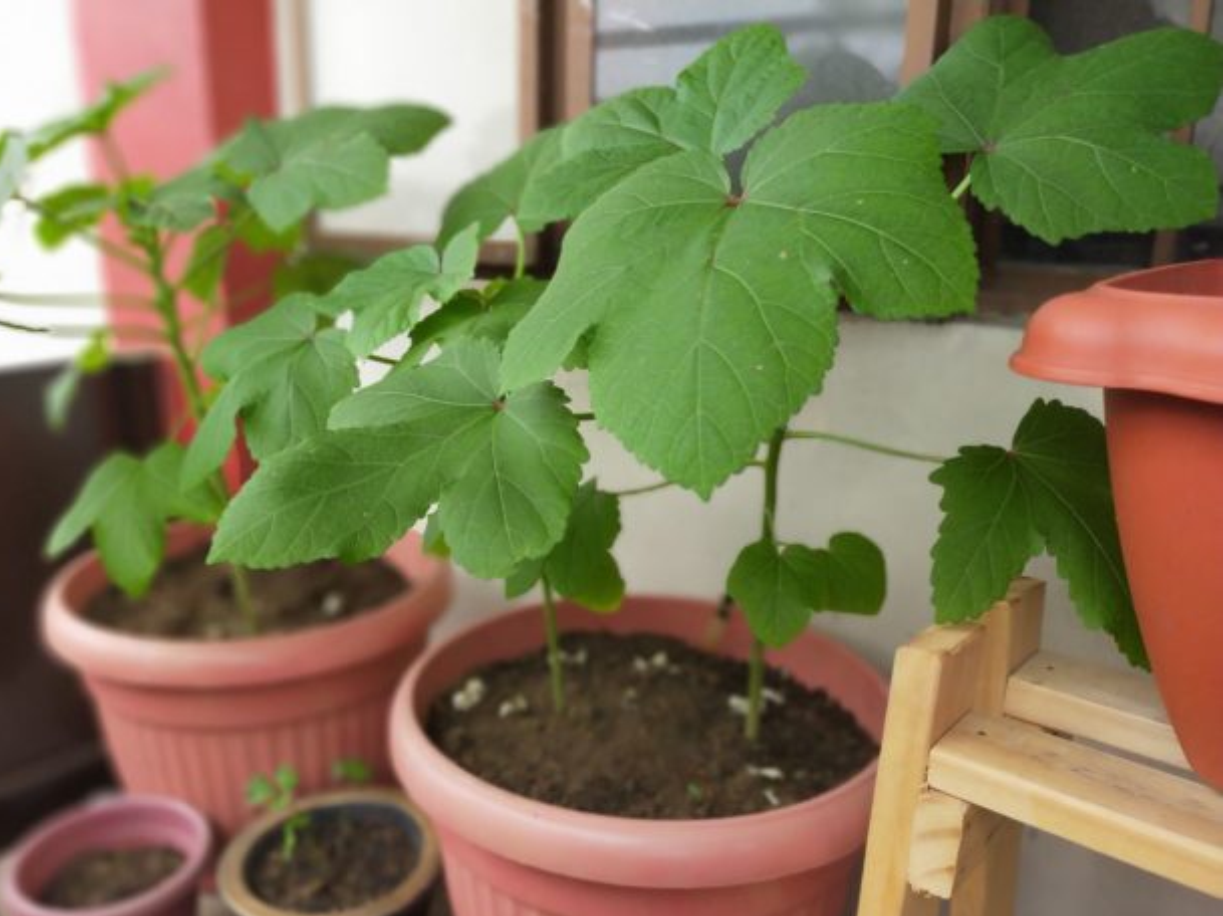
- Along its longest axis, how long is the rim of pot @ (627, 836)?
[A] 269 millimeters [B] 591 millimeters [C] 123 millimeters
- A
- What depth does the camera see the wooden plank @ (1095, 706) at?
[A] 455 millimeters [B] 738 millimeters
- B
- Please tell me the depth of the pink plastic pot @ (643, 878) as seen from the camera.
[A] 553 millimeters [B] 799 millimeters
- B
